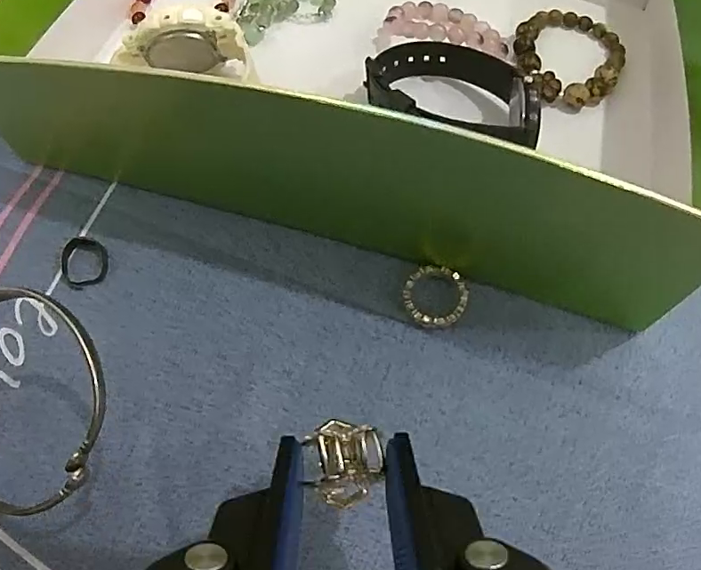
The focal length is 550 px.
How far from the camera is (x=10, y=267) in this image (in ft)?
0.655

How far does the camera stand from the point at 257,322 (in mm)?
187

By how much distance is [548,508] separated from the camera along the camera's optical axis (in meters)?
0.159

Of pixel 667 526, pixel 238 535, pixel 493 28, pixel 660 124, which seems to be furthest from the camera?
pixel 493 28

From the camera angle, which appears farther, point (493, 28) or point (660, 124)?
point (493, 28)

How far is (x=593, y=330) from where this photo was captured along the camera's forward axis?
0.183 metres

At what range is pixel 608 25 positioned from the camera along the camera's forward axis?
0.248m

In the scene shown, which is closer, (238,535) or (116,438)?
(238,535)

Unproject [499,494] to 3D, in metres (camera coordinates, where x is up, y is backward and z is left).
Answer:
(-0.066, -0.161, -0.048)

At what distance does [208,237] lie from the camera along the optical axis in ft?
0.663

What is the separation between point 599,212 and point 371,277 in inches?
3.36

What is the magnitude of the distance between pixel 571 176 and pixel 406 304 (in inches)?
3.04

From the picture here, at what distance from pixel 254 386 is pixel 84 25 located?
199 millimetres

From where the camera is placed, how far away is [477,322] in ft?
0.609

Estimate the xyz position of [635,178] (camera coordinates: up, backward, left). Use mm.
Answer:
(46, -204, -119)

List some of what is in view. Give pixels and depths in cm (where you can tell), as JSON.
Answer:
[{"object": "silver bangle", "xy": [89, 392]}, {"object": "beaded gold ring", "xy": [433, 296]}, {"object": "small black ring", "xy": [84, 262]}, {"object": "green box", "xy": [357, 178], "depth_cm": 15.9}, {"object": "gold openwork ring", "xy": [344, 462]}]

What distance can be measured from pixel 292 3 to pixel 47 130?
0.134 meters

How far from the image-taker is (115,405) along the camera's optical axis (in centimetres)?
17.6
